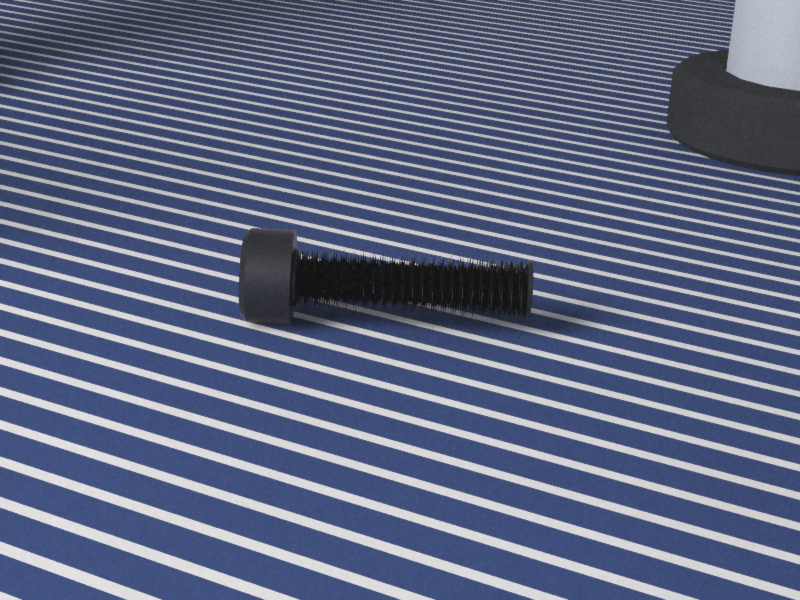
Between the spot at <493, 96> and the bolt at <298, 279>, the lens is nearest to the bolt at <298, 279>.
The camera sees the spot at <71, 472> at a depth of 38.8 centimetres.
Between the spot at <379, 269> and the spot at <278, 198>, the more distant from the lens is the spot at <278, 198>.
